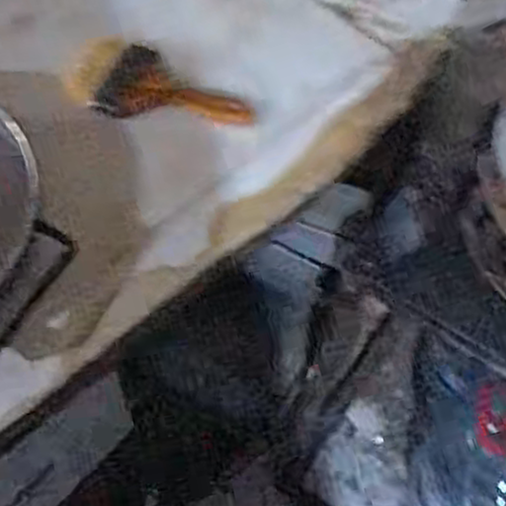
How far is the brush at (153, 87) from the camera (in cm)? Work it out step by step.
Opposite edges: (68, 70), (256, 118)
Actual size across the line of sight: about 21.0 cm
Apparent size = sqrt((256 - 68)^2 + (118 - 70)^2) = 194 px
Focal length: about 790 px
Depth = focal length * actual size / apparent size = 790 * 21.0 / 194 = 85.5 cm
